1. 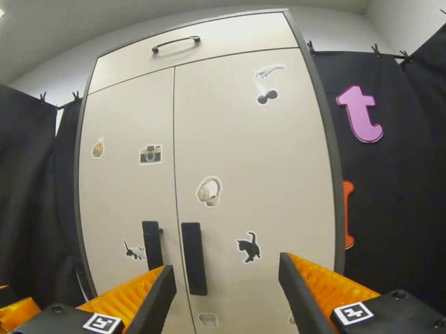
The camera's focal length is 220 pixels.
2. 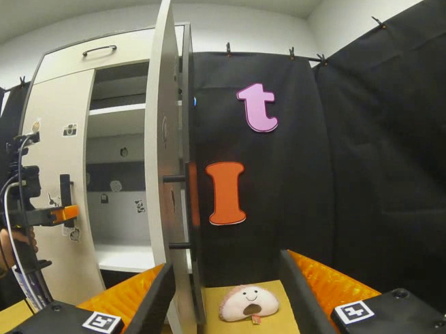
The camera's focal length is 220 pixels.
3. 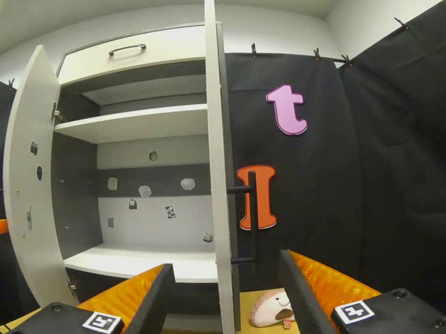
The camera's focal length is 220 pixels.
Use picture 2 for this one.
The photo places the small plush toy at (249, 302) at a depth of forty-three centimetres.
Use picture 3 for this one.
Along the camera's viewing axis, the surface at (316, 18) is one hundred ten centimetres out.
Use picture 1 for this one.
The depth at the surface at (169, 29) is forty-three centimetres.
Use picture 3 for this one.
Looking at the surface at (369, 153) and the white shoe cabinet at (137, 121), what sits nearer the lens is the white shoe cabinet at (137, 121).
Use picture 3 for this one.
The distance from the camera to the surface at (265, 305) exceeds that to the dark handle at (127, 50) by eight centimetres.
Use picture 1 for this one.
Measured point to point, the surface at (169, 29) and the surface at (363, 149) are seventy centimetres apart.
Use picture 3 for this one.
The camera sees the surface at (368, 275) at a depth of fifty-six centimetres.
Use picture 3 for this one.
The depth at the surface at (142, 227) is fifty-two centimetres.
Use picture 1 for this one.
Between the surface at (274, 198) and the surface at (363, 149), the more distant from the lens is the surface at (363, 149).
